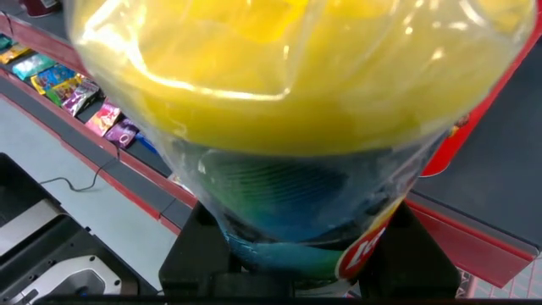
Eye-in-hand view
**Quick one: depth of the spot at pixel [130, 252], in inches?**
46.9 in

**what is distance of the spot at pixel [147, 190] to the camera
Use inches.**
48.3 in

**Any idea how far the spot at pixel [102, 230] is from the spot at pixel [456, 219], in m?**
1.424 m

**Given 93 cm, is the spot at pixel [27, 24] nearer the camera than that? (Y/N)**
Y

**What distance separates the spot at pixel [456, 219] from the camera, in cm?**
21.4 cm

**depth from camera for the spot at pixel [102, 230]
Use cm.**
127.0 cm

